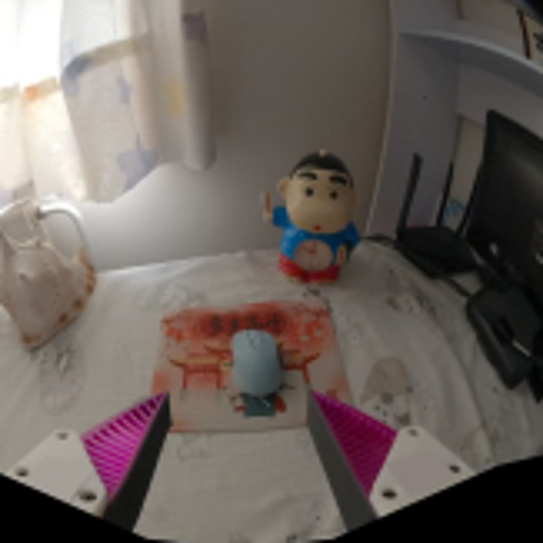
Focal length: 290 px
Of the pair pixel 384,484 and pixel 31,428, the one farther out is pixel 31,428.
Seen from the camera, pixel 68,191 lies at a depth of 52 centimetres.
As for pixel 374,468 and pixel 381,504, the farther away is pixel 374,468.
The estimated depth of pixel 418,421 from the camera is 32 centimetres.
The actual distance between pixel 381,504 and pixel 374,468 is close to 2 centimetres.
Pixel 34,334 sits 34 centimetres from the camera.
